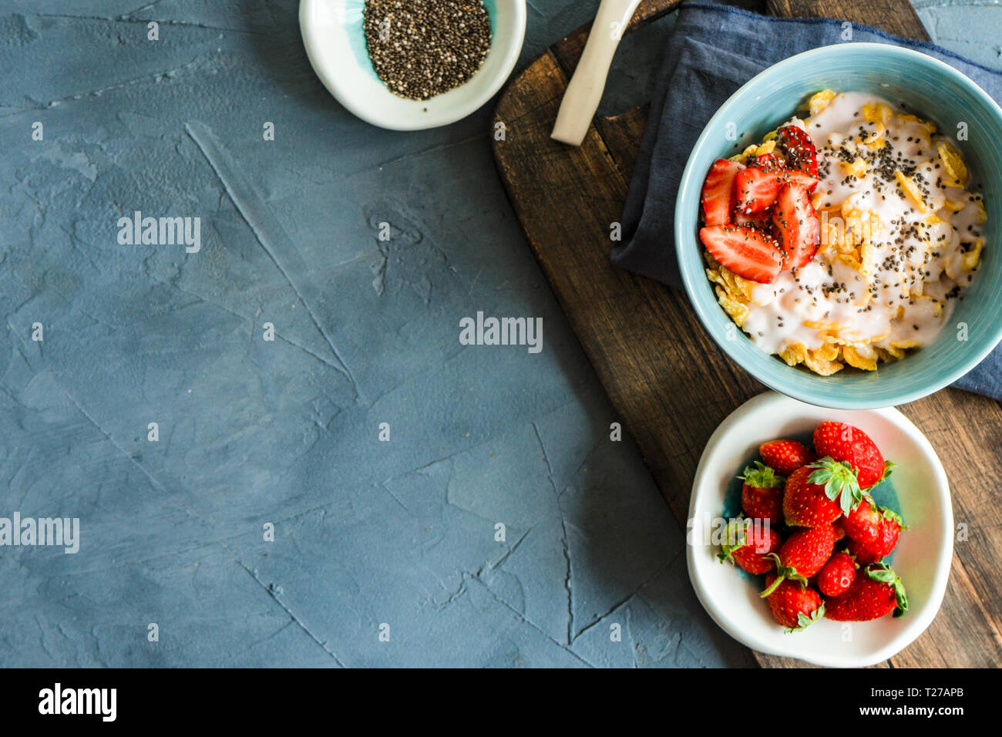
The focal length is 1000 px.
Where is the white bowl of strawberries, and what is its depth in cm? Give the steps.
Position in the image: (820, 530)
Edge pixels: (717, 429), (920, 633)
Size in the image = √((920 − 717)² + (633 − 429)²) = 288 px
Real size ≈ 13.0 cm
Distance = focal length × real size ÷ size in the image = 1000 × 13.0 ÷ 288 = 45.1 cm
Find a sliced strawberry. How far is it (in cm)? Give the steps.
Position in the image: (795, 226)
Edge pixels: (791, 184), (800, 267)
Size in the image = √((800 − 791)² + (267 − 184)²) = 83 px
Real size ≈ 3.3 cm
Distance = focal length × real size ÷ size in the image = 1000 × 3.3 ÷ 83 = 39.8 cm
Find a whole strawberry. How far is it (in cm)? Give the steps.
Position in the image: (870, 597)
Edge pixels: (825, 614), (902, 583)
Size in the image = √((902 − 825)² + (614 − 583)²) = 83 px
Real size ≈ 3.7 cm
Distance = focal length × real size ÷ size in the image = 1000 × 3.7 ÷ 83 = 44.6 cm
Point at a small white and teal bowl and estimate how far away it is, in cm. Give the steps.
Position in the image: (895, 494)
Edge pixels: (694, 480), (945, 584)
Size in the image = √((945 − 694)² + (584 − 480)²) = 272 px
Real size ≈ 12.3 cm
Distance = focal length × real size ÷ size in the image = 1000 × 12.3 ÷ 272 = 45.2 cm
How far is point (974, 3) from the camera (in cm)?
49.7
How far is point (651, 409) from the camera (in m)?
0.47
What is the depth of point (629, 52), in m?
0.49
